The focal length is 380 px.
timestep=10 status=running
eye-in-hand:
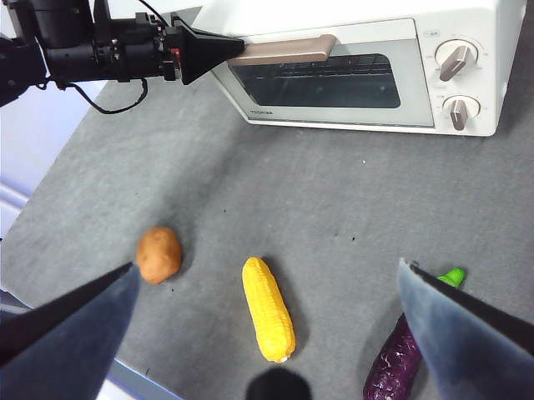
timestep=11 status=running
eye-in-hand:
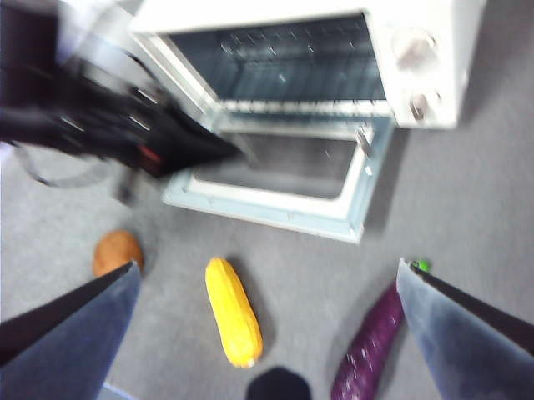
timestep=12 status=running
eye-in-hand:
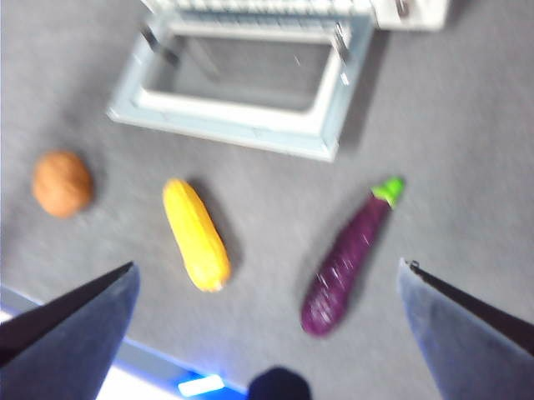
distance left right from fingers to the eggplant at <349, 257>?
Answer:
7 cm to the right
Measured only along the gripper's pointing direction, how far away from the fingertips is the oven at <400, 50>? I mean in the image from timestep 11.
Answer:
25 cm
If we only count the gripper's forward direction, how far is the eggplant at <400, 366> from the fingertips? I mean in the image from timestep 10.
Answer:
16 cm
